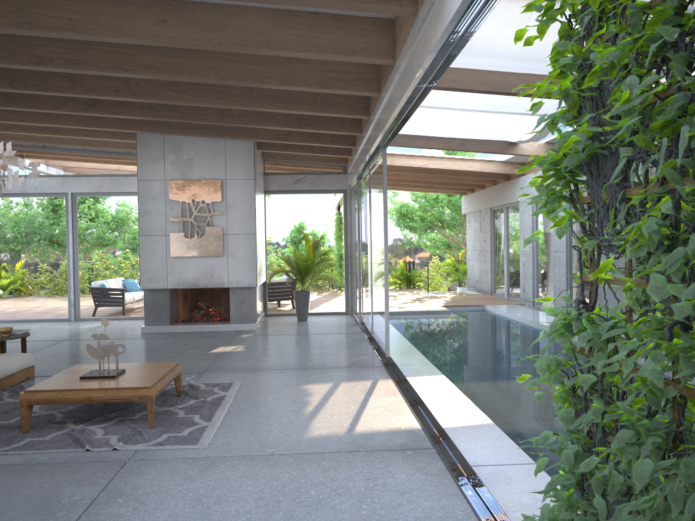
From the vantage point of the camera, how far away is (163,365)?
5.72 metres

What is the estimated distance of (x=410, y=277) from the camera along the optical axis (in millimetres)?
20443

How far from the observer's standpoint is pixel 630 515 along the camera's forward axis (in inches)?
55.1

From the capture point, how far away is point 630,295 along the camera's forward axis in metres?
1.46

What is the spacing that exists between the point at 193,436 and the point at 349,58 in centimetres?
352

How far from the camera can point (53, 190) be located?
1249 centimetres

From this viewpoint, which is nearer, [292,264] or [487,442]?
[487,442]

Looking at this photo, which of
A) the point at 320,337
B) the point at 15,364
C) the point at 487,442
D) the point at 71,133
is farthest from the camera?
the point at 71,133

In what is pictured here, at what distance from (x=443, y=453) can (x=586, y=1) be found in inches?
128

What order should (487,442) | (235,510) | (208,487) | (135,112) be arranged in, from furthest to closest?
1. (135,112)
2. (487,442)
3. (208,487)
4. (235,510)

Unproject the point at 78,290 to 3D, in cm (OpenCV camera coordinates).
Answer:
(-564, 62, 1260)

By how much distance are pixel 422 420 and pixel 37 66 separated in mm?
5379

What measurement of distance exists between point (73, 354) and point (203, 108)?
3.98 m

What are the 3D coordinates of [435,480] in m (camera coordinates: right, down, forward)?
(0.54, 1.36, 3.72)

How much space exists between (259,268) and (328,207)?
8.02 ft

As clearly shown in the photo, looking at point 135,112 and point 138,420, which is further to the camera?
point 135,112

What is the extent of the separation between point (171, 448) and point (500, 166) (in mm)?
11749

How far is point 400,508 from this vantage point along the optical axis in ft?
10.9

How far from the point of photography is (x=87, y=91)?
7.59 meters

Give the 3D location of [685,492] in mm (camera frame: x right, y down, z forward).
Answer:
(716, 490, 1273)

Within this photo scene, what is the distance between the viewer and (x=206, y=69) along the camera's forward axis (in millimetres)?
6512

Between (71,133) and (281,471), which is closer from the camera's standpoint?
(281,471)

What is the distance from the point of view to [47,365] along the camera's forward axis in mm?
7669
